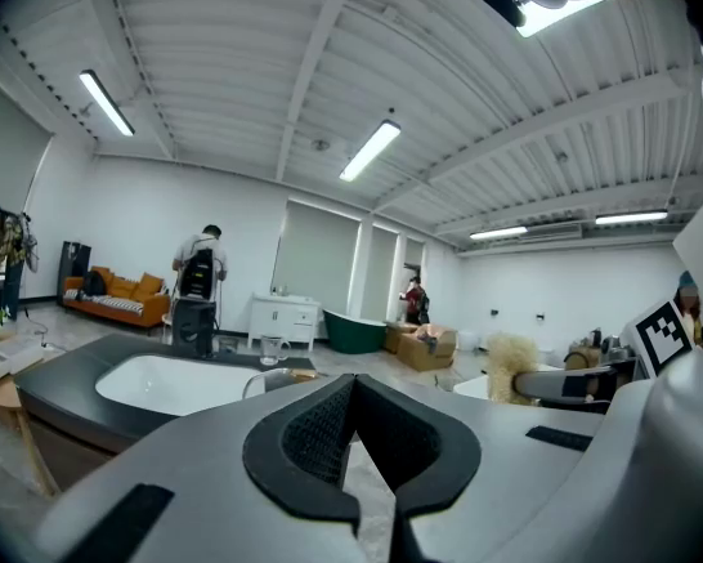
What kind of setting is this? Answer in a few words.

A large indoor room

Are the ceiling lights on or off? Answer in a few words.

Switched on

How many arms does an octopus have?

An octopus has eight arms.

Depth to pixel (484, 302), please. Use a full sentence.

The camera sees pixel (484, 302) at a depth of 4.43 m.

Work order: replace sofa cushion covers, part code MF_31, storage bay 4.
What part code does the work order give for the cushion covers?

The part code for the cushion covers is MF_31.

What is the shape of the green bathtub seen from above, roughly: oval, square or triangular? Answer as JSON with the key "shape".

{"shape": "oval"}

